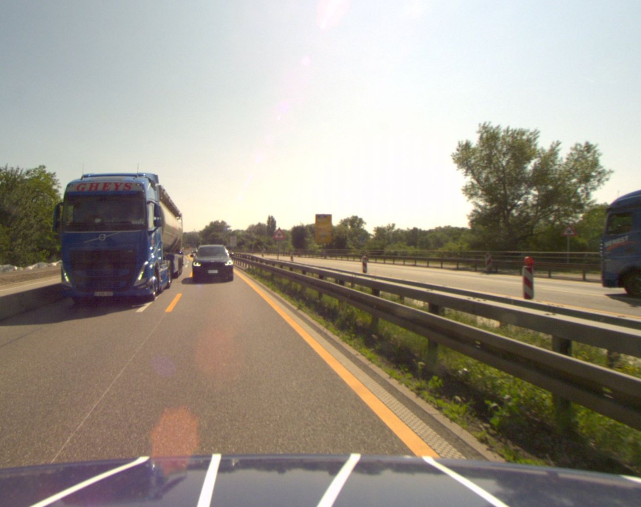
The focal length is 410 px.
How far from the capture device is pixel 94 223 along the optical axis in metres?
10.9

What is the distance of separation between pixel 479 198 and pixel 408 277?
63.5 feet

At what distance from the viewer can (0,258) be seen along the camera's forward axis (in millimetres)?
26431

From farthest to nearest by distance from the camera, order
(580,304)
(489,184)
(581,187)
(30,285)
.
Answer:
(489,184) → (581,187) → (30,285) → (580,304)

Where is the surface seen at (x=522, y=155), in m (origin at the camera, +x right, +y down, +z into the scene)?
(15.33, -7.92, 38.52)

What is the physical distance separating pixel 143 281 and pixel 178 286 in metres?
7.07

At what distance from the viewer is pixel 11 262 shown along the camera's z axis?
29332 mm

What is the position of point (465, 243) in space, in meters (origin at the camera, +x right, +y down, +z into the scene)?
(12.13, -0.92, 41.70)

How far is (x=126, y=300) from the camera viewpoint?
12.2 m

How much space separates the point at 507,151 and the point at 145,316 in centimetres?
3514

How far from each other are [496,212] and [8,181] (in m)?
40.4

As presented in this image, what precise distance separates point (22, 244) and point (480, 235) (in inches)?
1556

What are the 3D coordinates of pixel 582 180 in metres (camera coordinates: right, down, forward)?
(17.00, -5.05, 33.82)

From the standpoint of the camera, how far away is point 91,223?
10.8 metres

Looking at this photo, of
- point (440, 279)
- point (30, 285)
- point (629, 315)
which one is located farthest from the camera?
point (440, 279)

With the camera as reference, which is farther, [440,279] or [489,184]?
[489,184]

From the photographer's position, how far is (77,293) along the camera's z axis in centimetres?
961

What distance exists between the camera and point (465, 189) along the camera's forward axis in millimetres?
43952

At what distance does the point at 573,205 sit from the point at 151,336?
127ft

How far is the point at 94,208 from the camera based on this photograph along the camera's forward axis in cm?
1130

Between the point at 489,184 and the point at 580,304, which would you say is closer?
the point at 580,304

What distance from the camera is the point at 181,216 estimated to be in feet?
81.4

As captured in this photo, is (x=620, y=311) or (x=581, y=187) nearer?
(x=620, y=311)
